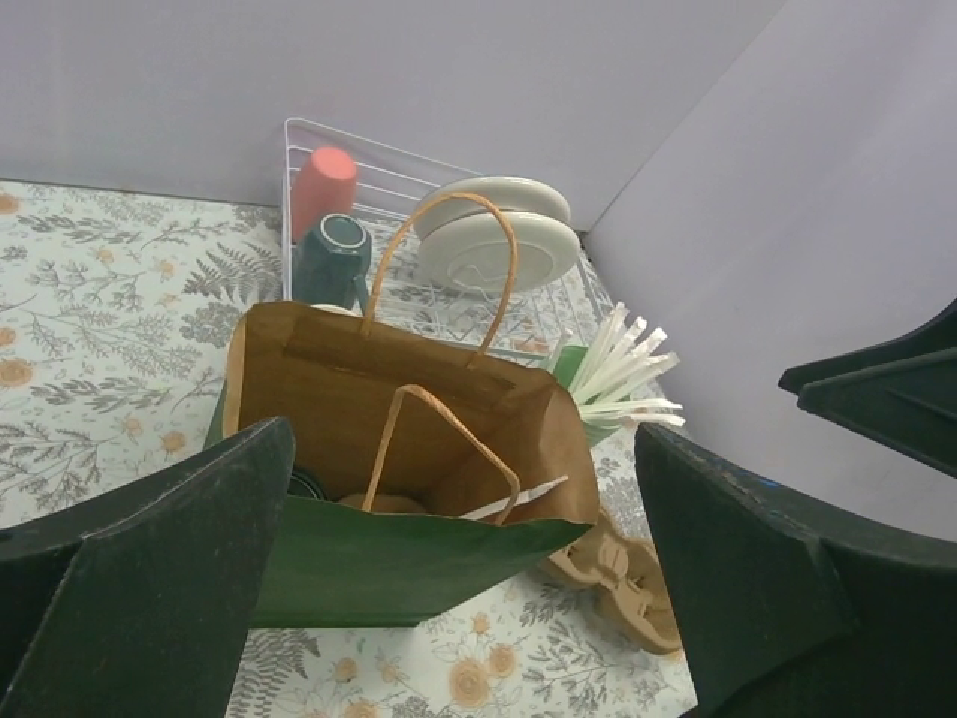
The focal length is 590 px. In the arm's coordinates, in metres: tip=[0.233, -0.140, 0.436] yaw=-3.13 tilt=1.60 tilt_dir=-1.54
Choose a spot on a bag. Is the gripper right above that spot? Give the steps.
Bag: at (494, 427)
Where the gripper would land: below the picture
Gap right in the picture ~ 0.135 m
Gap up in the picture ~ 0.176 m
Picture right, in the arm's axes = (cos(yaw), sin(yaw)) = (cos(-3.13), sin(-3.13)) = (-1.000, -0.012)
Picture up, in the arm's axes = (-sin(yaw), cos(yaw)) = (0.012, -1.000)
Move = gap right * picture right + gap up * picture up = 0.135 * (-1.000, -0.012) + 0.176 * (0.012, -1.000) = (-0.133, -0.178) m
New position = tip + move = (0.233, -0.140) + (-0.133, -0.178) = (0.100, -0.318) m
Length of the move = sqrt((-0.133)**2 + (-0.178)**2) = 0.222 m
Lined up (within 0.02 m)? 0.222 >= 0.02, so no
